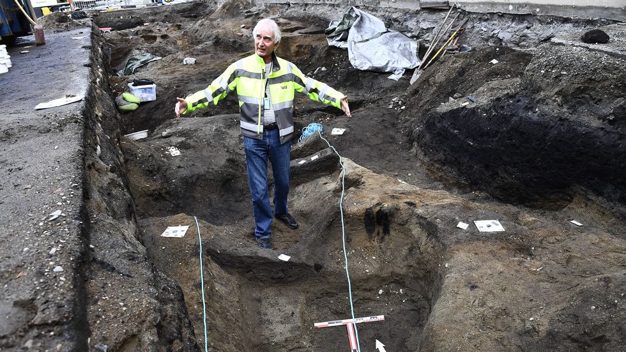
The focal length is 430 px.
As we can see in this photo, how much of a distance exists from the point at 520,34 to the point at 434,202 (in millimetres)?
4186

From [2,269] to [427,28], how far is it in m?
8.17

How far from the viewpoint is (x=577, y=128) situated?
4.02m

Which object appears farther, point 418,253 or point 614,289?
point 418,253

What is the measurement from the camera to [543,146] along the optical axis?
13.8 ft

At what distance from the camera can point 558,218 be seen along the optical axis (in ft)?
13.6

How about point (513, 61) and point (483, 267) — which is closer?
point (483, 267)

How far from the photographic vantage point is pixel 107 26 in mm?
16656

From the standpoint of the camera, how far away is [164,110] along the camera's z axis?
307 inches

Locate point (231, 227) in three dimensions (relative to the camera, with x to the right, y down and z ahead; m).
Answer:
(-0.85, 0.54, 4.51)

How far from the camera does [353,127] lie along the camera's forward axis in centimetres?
636

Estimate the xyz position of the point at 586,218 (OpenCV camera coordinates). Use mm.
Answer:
(2534, 390, 3986)

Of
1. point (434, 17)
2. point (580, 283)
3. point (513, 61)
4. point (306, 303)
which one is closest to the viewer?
point (580, 283)

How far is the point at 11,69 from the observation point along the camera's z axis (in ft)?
20.9

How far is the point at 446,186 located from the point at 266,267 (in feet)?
8.06

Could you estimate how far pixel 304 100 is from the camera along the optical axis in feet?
26.9

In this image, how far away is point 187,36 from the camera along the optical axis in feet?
45.5

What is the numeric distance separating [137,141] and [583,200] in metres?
5.42

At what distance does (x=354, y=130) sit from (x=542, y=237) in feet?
10.7

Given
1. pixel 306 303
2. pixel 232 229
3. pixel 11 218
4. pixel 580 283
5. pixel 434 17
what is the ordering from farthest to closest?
1. pixel 434 17
2. pixel 232 229
3. pixel 306 303
4. pixel 580 283
5. pixel 11 218

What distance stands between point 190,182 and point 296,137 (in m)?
2.01

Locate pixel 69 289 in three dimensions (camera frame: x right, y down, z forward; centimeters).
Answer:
(-108, 50, 191)

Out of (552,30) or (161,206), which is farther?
(552,30)
